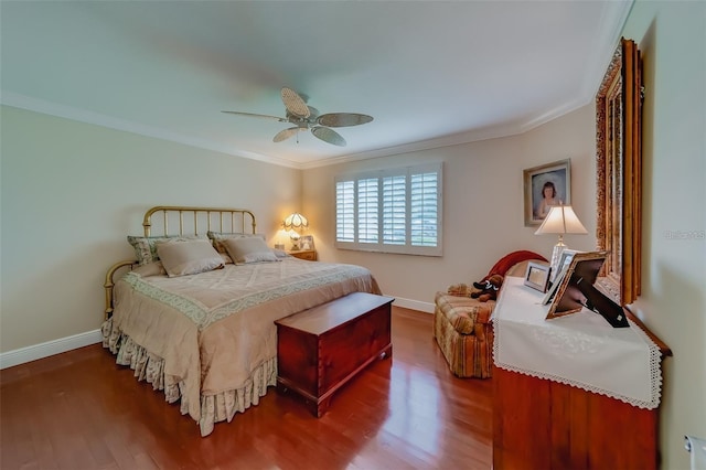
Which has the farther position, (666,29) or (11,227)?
(11,227)

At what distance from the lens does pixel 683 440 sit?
86 centimetres

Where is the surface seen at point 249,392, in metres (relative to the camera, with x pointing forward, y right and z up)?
(1.95, -0.74, -1.12)

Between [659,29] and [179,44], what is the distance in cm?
245

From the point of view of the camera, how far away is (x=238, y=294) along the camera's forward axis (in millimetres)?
2029

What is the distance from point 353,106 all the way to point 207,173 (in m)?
2.41

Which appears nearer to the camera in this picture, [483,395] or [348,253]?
[483,395]

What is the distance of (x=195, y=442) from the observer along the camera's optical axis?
63.9 inches

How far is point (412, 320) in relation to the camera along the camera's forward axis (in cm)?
363

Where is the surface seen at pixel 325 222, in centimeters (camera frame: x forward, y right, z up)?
(500, -49, 23)

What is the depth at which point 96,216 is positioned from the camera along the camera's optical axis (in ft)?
9.66

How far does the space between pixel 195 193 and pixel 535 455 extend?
4195 mm

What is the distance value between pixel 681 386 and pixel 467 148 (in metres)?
3.15

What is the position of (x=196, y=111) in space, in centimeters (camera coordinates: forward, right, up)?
(284, -162, 128)

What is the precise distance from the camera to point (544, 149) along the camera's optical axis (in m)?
2.89

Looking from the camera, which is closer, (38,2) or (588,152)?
(38,2)

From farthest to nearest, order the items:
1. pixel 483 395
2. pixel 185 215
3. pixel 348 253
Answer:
pixel 348 253 → pixel 185 215 → pixel 483 395

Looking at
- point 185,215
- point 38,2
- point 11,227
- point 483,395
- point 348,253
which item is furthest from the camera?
point 348,253

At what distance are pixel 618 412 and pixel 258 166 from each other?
468 centimetres

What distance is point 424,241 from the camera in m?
3.89

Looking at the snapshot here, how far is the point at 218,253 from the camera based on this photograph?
3451 mm

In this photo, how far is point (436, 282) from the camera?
3838mm

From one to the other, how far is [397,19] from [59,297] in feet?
12.8
